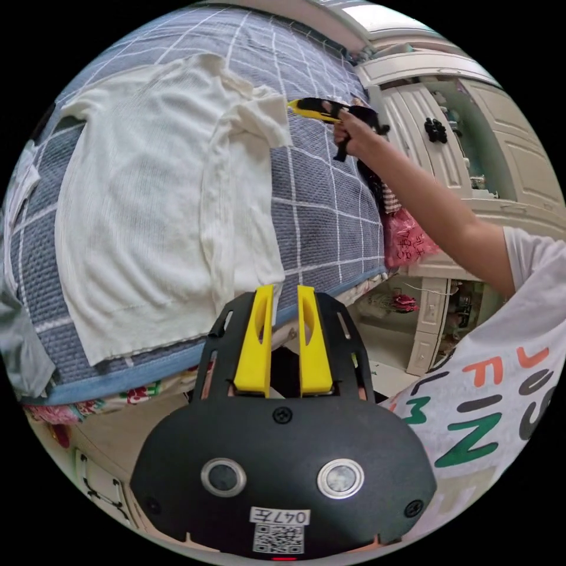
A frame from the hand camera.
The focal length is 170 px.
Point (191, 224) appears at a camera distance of 21.5 cm.
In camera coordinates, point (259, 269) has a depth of 30.5 cm.
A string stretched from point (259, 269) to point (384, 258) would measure 79.9 cm.
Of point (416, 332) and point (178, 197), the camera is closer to point (178, 197).
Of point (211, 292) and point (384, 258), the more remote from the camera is point (384, 258).
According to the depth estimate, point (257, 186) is 29.1 cm from the camera.
